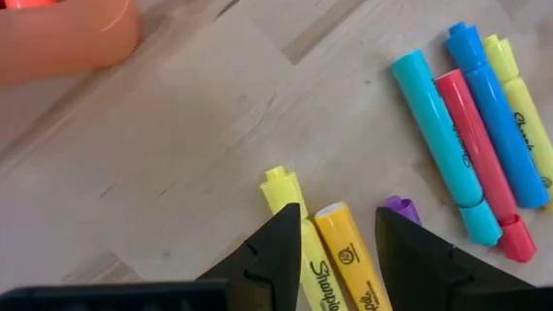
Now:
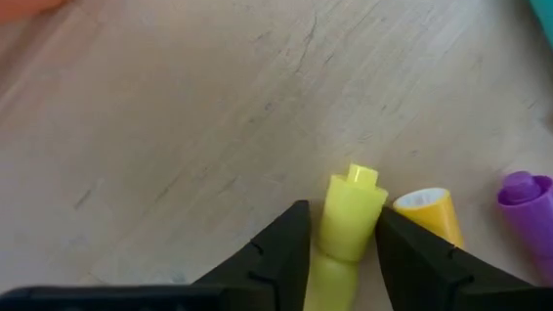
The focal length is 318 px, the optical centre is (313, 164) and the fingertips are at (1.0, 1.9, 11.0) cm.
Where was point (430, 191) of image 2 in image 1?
[336, 205]
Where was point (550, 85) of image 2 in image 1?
[417, 145]
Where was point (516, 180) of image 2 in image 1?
[392, 200]
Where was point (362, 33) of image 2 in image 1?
[304, 102]
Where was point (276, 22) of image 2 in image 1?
[251, 91]
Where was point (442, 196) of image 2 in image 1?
[343, 209]
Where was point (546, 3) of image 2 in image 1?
[411, 99]
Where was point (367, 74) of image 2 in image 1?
[305, 127]
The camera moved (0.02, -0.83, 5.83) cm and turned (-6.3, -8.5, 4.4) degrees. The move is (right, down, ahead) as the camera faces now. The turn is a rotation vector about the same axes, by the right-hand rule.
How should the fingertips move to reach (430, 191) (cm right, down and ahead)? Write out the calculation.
Same point in image 1: (336, 205)
Lens distortion: small
With the camera's turn undone = (336, 205) rotated by (6.3, 8.5, -4.4) degrees = (386, 167)
Shift in x = 386 - 430 = -44 px
Pixels from centre = 386 - 313 = 73 px
Depth = (focal length · move right - pixels from centre · move ahead) / shift = (318 · 0.02 - 73 · 5.83) / (-44) = (6.36 - 425.59) / (-44) = -419.23 / (-44) = 9.5 cm
Right of the camera = (x - centre x) · depth / focal length = (430 - 313) · 9.5 / 318 = 3.5 cm
Down from the camera = (y - centre y) · depth / focal length = (191 - 164) · 9.5 / 318 = 0.8 cm
From the fingertips = (right, down, depth) - fingertips = (3.5, 0.8, 9.5) - (1.0, 1.9, 11.0) = (2.5, -1.1, -1.5) cm
Between the fingers? maybe
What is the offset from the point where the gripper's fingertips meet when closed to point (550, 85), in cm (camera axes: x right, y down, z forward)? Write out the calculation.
Same point in image 1: (417, 145)
Lens distortion: small
With the camera's turn undone = (417, 145) rotated by (6.3, 8.5, -4.4) degrees = (471, 97)
Shift in x = 471 - 550 = -79 px
Pixels from centre = 471 - 313 = 158 px
Depth = (focal length · move right - pixels from centre · move ahead) / shift = (318 · 0.02 - 158 · 5.83) / (-79) = (6.36 - 921.14) / (-79) = -914.78 / (-79) = 11.6 cm
Right of the camera ≈ 8.8 cm
Down from the camera ≈ -2.9 cm
From the fingertips = (right, down, depth) - fingertips = (8.8, -2.9, 11.6) - (1.0, 1.9, 11.0) = (7.8, -4.8, 0.6) cm
Between the fingers? no
